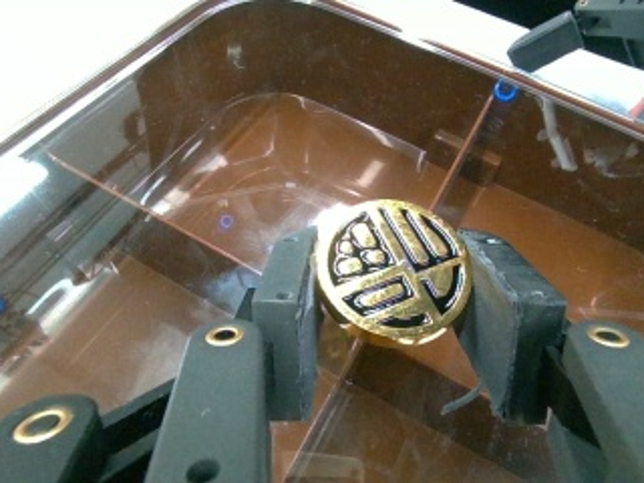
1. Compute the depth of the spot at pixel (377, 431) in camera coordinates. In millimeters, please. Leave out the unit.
157
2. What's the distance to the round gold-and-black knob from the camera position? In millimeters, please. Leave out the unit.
93
